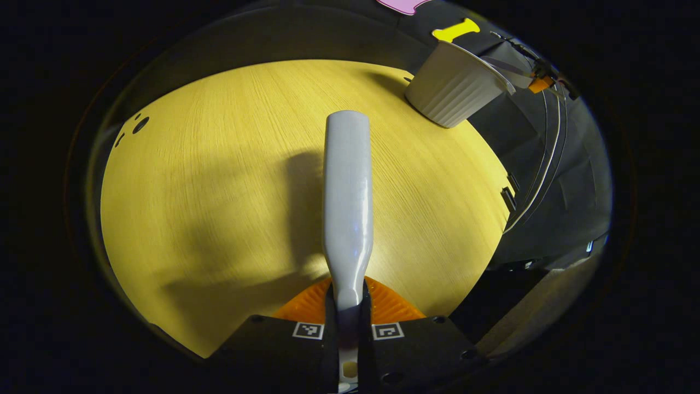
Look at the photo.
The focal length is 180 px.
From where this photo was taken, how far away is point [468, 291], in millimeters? Approx. 220 millimeters.
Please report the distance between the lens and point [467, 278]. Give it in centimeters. Approx. 22.9 centimeters.
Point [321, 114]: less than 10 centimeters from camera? No.
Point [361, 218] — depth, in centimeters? Approx. 11.3 centimeters.
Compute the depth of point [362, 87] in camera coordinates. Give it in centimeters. Approx. 31.6 centimeters.
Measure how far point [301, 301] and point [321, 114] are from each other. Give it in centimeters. Approx. 27.2 centimeters.
